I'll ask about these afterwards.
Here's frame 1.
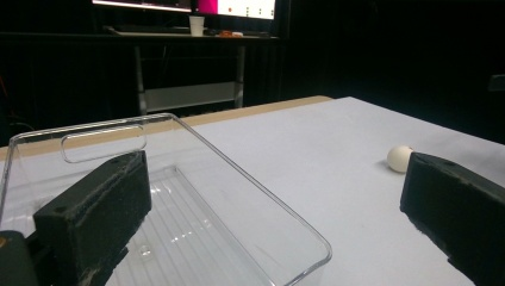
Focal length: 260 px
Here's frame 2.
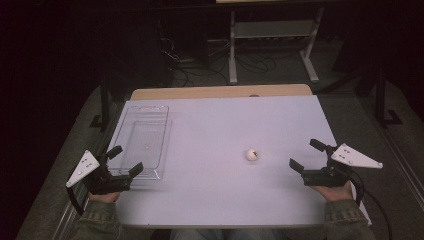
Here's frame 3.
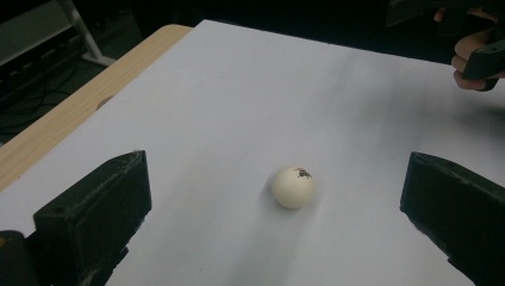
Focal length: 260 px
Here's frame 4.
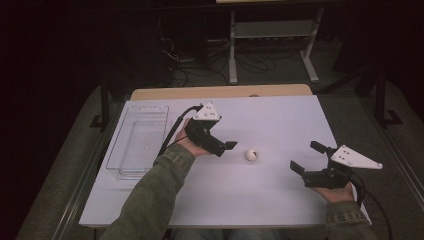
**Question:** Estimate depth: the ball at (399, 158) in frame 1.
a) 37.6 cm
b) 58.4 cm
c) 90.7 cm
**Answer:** a

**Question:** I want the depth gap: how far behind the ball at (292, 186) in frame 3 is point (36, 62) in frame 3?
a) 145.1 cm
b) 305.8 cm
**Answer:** a

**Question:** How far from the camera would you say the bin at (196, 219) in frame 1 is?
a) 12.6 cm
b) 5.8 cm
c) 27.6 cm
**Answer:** c

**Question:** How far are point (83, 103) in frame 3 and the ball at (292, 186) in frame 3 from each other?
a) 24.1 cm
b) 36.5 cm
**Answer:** b

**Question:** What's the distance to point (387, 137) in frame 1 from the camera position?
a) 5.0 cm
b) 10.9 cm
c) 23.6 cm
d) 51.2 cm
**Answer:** d

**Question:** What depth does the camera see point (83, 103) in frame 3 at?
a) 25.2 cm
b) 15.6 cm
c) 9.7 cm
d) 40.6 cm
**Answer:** d

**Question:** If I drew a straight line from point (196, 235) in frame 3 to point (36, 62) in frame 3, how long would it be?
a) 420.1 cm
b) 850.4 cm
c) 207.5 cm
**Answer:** c

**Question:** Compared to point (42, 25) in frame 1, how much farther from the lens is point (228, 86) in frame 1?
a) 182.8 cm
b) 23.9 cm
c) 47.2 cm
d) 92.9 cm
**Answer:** d

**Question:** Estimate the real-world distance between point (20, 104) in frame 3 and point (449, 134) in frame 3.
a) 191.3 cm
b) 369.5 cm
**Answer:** a

